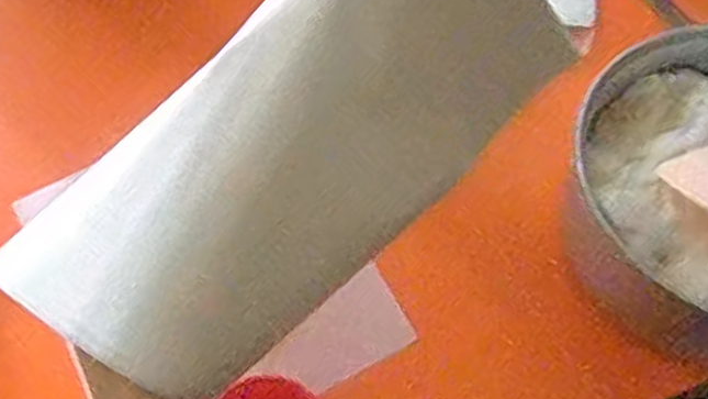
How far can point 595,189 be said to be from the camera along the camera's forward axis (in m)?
0.572

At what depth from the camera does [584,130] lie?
0.585 m

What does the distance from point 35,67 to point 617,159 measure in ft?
1.915

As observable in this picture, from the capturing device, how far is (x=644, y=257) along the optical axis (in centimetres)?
56.1

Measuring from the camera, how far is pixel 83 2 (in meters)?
0.837

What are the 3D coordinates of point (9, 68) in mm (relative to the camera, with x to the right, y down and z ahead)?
(-360, -137, 796)

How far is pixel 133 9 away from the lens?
86.5cm

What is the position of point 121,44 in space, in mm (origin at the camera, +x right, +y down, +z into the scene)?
(-262, -175, 865)

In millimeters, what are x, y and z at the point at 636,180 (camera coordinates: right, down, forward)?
(204, -15, 590)

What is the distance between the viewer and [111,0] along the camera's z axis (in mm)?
850

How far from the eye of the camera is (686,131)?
1.984ft

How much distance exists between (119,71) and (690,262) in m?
0.610

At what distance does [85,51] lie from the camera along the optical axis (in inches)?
33.14

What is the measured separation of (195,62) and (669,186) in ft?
1.776

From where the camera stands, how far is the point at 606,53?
73.2cm
